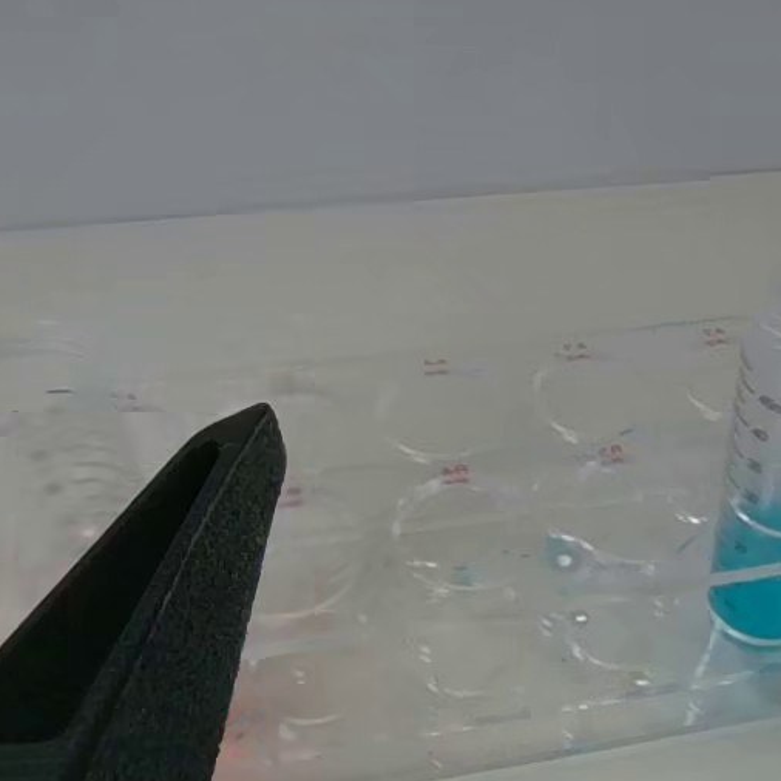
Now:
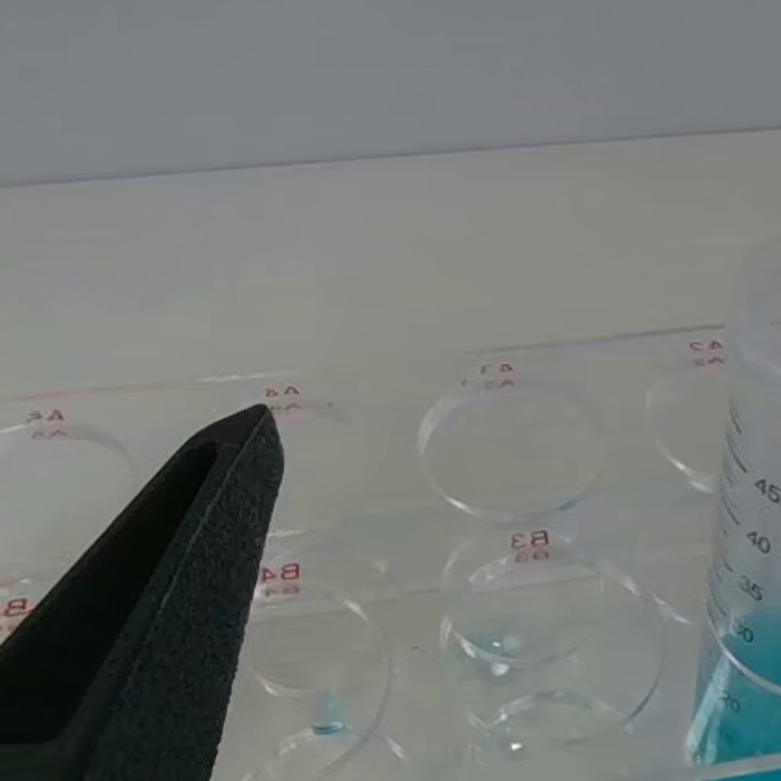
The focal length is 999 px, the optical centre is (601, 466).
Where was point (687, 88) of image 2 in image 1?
[677, 144]
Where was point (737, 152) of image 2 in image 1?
[716, 193]
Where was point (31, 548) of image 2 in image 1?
hidden
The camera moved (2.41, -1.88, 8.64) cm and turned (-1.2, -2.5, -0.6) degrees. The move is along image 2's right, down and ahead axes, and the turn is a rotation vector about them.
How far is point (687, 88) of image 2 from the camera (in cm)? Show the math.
Same point in image 1: (677, 144)
Lens distortion: small
Without the rotation = (677, 144) rotated by (1.2, 2.5, 0.6) degrees = (725, 120)
Shift in x = 725 − 687 = 38 px
Pixels from centre = 725 − 601 = 124 px
Depth = (focal length × move right − pixels from centre × move ahead) ÷ shift = (999 × 2.41 − 124 × 8.64) ÷ 38 = (2407.59 − 1071.36) ÷ 38 = 1336.23 ÷ 38 = 35.2 cm
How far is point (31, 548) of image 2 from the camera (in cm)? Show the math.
Same point in image 1: hidden, so can't triangulate
Depth by eye ≈ 23.7 cm
